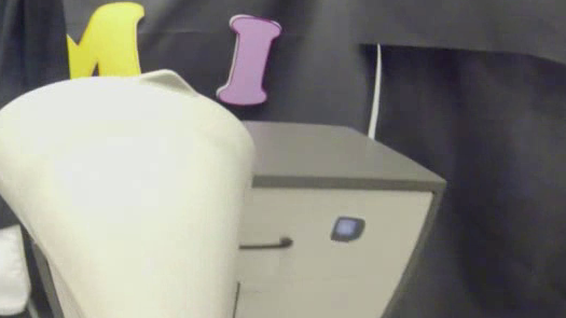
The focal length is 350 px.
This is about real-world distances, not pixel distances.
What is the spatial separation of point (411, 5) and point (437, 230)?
62.2 centimetres

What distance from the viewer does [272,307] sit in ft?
1.486

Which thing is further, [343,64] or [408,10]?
[343,64]

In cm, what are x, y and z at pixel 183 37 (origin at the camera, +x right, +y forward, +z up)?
(-23.5, 85.7, 38.3)

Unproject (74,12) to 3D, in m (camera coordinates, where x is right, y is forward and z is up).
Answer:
(-0.490, 0.725, 0.481)

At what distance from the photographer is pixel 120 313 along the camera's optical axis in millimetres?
96

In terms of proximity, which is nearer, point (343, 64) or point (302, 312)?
point (302, 312)

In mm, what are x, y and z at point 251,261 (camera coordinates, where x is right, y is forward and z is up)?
(-36, 420, -146)

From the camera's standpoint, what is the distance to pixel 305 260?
1.435ft

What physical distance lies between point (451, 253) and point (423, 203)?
44.4 cm

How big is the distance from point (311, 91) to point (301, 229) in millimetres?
682

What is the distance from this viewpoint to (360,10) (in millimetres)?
875

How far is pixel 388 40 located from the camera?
31.95 inches

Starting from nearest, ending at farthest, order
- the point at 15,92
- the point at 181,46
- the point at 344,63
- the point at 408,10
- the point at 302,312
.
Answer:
1. the point at 15,92
2. the point at 302,312
3. the point at 408,10
4. the point at 181,46
5. the point at 344,63

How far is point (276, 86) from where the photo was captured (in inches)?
39.42

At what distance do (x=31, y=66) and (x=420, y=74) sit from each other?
2.759 ft

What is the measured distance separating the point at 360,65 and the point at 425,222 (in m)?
0.672

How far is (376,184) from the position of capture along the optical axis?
426 mm

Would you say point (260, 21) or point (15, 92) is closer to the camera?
point (15, 92)

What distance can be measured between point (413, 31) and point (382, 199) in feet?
1.763

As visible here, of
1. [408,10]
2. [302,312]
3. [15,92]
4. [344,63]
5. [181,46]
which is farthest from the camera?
[344,63]

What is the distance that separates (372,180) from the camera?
0.423m

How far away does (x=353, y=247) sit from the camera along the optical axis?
44.9 centimetres
